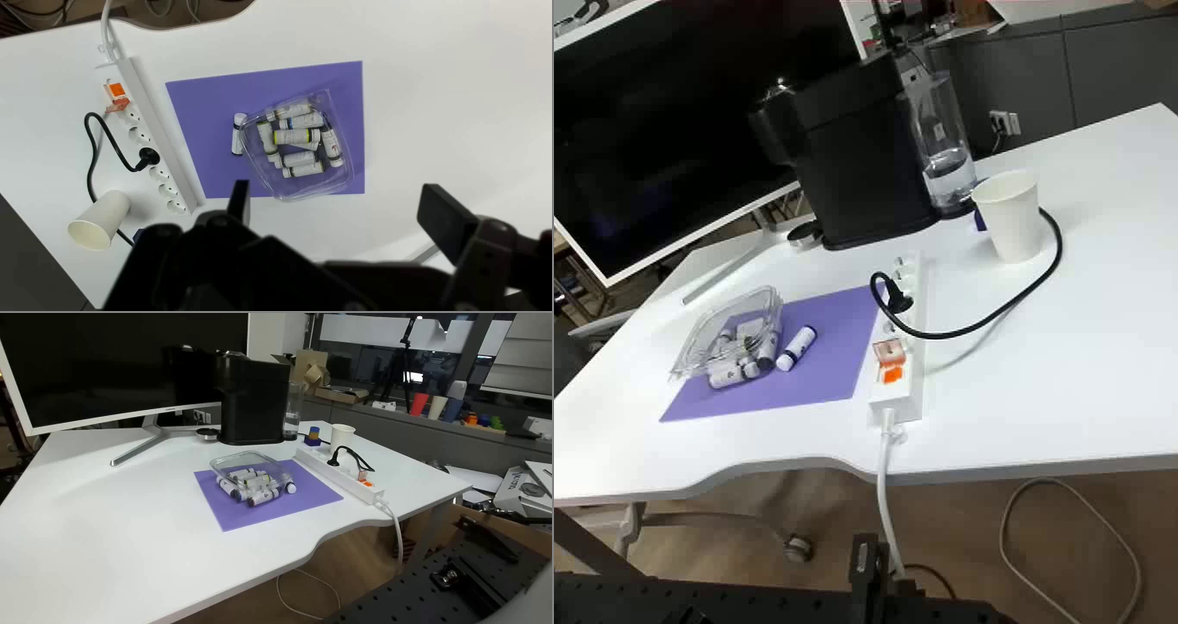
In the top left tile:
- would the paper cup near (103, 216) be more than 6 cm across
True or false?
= true
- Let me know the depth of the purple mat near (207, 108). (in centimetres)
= 56.3
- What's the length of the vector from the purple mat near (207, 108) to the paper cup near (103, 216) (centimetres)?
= 32.4
